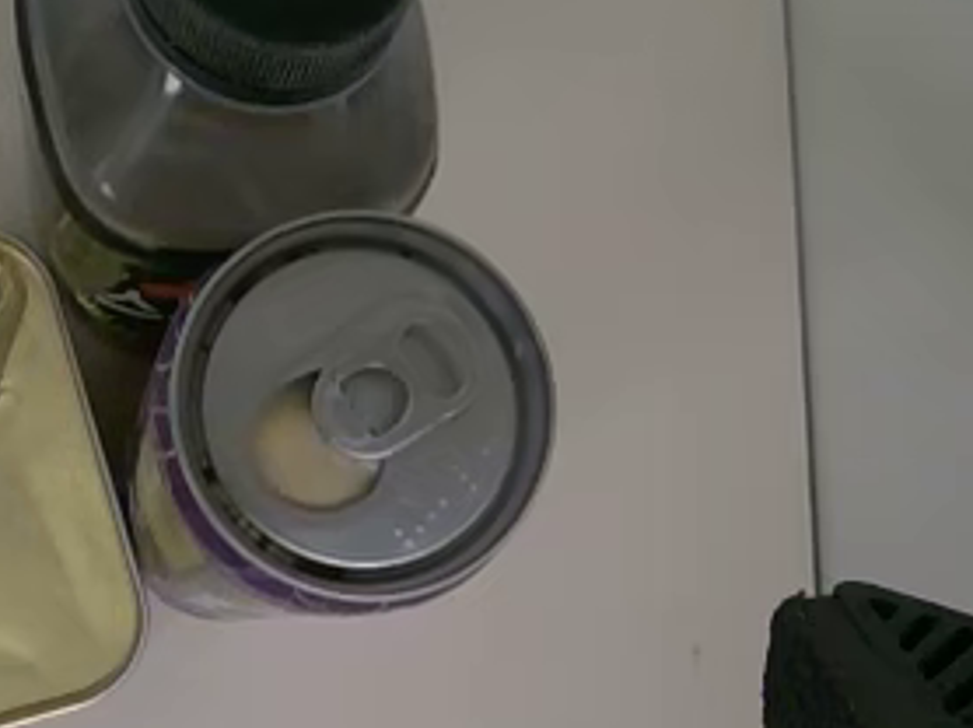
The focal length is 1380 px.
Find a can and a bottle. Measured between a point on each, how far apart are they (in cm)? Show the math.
Can: pixel (344, 428), depth ≈ 19.1 cm
Bottle: pixel (229, 71), depth ≈ 18.7 cm
Gap across the image ≈ 5.1 cm
Depth gap = 19.1 - 18.7 = 0.4 cm
Straight-line distance = √(gap across the image² + depth gap²) = √(5.1² + 0.4²) = 5.1 cm
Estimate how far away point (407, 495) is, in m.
0.19
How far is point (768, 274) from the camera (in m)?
0.38
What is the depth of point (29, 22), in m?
0.22
